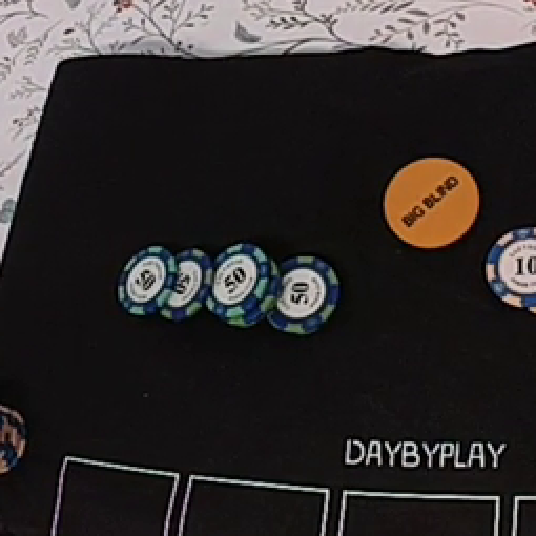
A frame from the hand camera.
### Tapping the orange Big Blind disc on its left edge sends it which way, toward the centre or away from the centre of the image?
Away from the centre.

### Left or right: which direction should I push the orange Big Blind disc to close its gap with the photo's centre line?
Left.

